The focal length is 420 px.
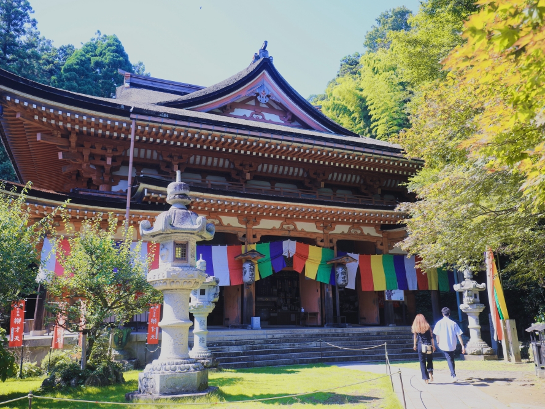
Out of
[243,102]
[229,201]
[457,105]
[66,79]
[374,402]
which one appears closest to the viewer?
[374,402]

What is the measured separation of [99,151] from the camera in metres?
13.7

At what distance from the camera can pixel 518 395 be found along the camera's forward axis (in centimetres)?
720

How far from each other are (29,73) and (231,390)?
121 ft

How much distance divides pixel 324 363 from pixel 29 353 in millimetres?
7710

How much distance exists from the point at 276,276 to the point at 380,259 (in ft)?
14.6

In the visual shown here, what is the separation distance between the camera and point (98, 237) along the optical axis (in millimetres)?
9154

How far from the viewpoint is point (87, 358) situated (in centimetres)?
864

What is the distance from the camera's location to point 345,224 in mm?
16776

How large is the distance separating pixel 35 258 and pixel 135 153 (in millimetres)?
7377

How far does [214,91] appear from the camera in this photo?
17339 mm

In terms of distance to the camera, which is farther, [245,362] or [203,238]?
[245,362]

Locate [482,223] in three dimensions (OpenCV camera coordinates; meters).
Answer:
(4.53, 0.40, 9.13)

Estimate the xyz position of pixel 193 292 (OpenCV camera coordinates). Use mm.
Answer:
(-1990, 2189, 10499)

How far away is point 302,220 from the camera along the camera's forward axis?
16120 mm

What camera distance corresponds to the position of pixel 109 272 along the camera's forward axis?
860 cm

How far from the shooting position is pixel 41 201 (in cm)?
1138

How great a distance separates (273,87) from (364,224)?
710 cm

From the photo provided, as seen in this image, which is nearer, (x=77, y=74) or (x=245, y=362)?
(x=245, y=362)

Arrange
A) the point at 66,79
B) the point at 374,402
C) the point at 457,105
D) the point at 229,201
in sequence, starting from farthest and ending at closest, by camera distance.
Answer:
1. the point at 66,79
2. the point at 229,201
3. the point at 457,105
4. the point at 374,402

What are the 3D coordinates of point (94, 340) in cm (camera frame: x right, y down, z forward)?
(-371, 283, 872)

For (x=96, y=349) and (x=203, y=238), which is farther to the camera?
(x=96, y=349)

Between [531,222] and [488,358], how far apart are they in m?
5.74
